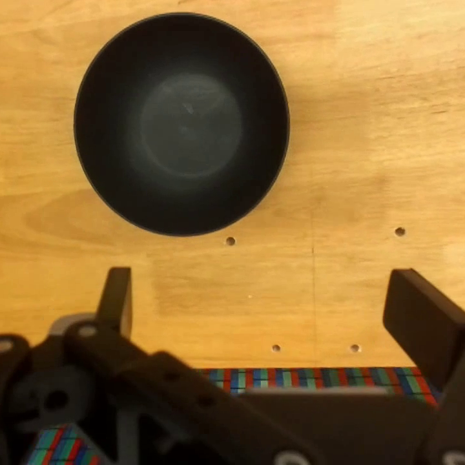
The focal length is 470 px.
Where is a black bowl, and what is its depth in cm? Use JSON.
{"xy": [181, 115], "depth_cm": 44.5}
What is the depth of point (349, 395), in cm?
9.6
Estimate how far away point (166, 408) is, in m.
0.083
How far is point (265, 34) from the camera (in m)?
0.413
